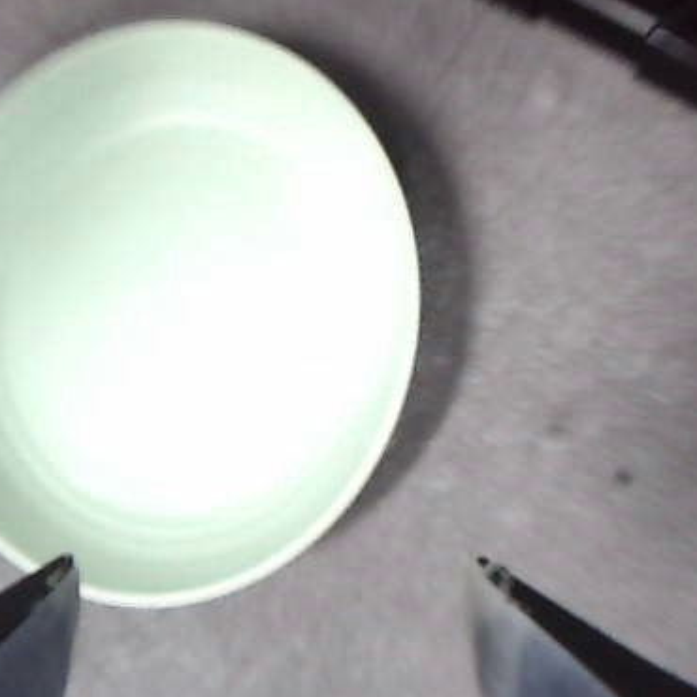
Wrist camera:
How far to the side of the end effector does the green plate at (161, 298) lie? Left: 47 mm
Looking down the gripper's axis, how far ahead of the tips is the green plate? 198 mm
